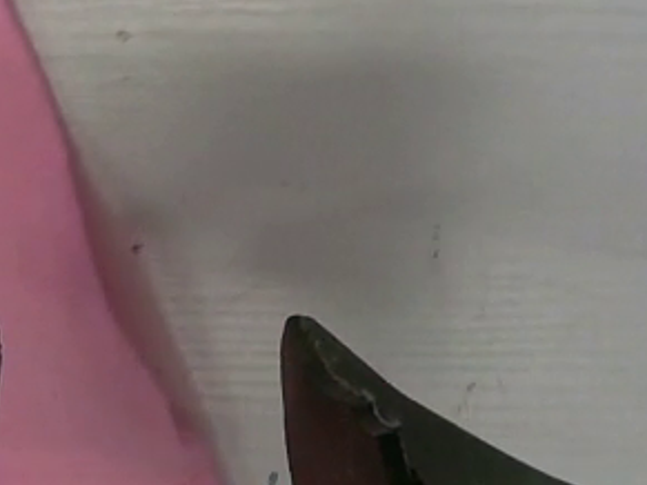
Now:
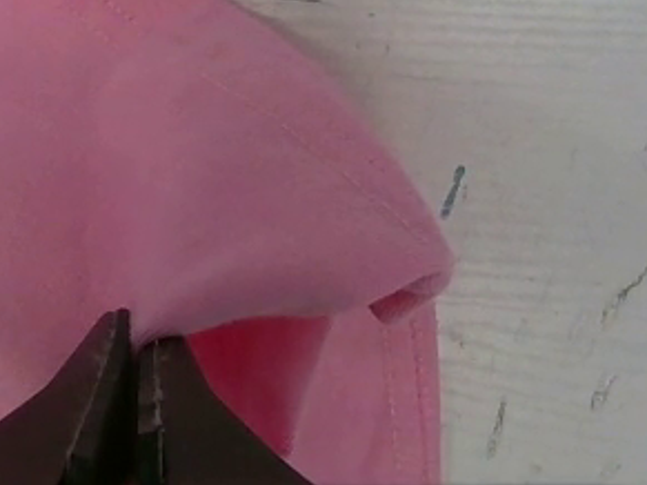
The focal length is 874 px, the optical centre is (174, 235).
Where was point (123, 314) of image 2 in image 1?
moved
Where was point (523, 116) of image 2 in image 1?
hidden
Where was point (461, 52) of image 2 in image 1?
[258, 374]
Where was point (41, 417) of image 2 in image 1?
on the gripper
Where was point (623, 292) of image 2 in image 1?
out of view
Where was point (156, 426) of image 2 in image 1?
on the gripper
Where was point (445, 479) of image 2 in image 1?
out of view
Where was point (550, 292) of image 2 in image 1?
out of view
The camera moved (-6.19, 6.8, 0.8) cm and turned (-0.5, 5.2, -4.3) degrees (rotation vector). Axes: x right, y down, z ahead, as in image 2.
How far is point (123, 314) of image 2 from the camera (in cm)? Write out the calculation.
In image 1: it moved, so can't triangulate
Depth by eye: about 14.4 cm
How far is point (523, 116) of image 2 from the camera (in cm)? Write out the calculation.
In image 1: hidden, so can't triangulate
Depth by eye: about 18.6 cm
